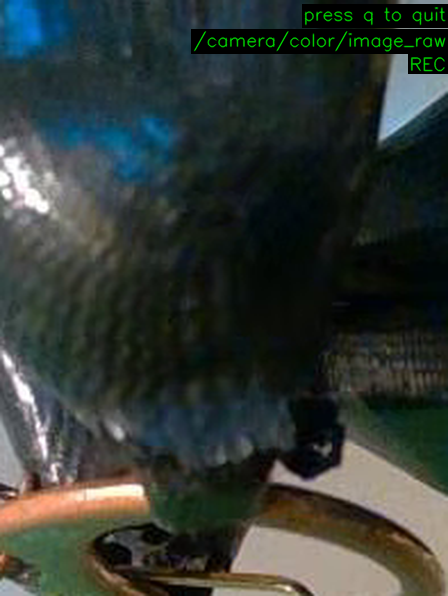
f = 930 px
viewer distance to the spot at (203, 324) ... 2.3 inches
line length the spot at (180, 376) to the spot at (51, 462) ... 0.8 inches
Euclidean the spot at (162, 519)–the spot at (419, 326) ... 0.9 inches
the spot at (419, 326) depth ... 2.7 inches
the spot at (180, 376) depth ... 2.4 inches
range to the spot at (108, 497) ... 2.8 inches
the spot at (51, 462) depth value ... 2.9 inches
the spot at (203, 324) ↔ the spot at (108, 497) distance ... 0.8 inches
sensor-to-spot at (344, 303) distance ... 2.9 inches
